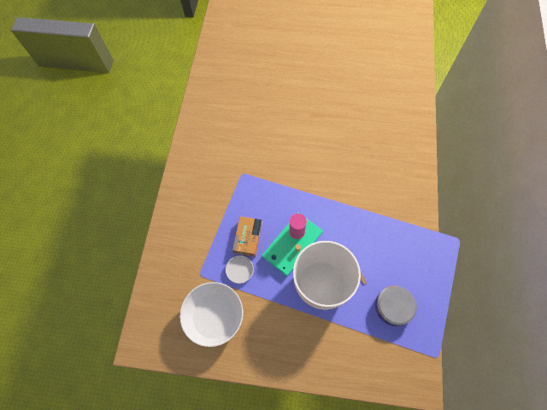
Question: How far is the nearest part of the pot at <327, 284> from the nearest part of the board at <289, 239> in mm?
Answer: 14 millimetres

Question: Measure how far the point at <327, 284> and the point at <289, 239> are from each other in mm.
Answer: 135 millimetres

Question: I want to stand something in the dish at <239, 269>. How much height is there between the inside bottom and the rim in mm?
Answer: 11 millimetres

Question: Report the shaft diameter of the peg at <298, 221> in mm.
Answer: 38 millimetres

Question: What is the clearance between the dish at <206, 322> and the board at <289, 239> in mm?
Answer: 108 millimetres

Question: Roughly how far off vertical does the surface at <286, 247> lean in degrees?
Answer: 90 deg

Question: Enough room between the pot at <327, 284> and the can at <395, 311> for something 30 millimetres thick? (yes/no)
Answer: yes

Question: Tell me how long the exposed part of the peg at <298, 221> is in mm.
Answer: 70 millimetres

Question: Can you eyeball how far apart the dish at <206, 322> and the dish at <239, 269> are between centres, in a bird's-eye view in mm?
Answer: 118 millimetres

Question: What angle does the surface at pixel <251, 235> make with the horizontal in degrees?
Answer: 0 deg

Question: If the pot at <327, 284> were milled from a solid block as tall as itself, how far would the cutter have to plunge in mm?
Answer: 111 millimetres

